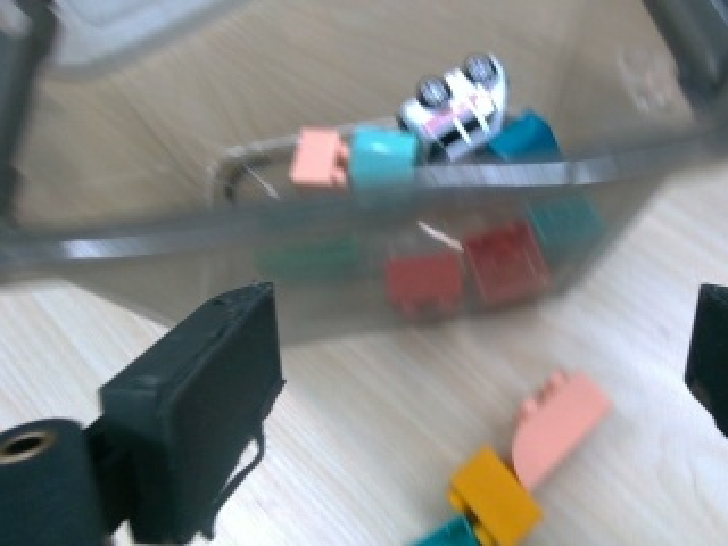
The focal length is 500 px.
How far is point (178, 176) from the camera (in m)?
0.283
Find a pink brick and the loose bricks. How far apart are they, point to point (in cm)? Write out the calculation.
Pink brick: pixel (558, 424), depth ≈ 18.9 cm
Loose bricks: pixel (528, 462), depth ≈ 18.2 cm
Gap across the image ≈ 1.8 cm
Depth gap = 18.9 - 18.2 = 0.7 cm
Total distance = sqrt(gap across the image^2 + depth gap^2) = sqrt(1.8^2 + 0.7^2) = 1.9 cm
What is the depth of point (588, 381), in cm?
19.5
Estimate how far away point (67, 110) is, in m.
0.310
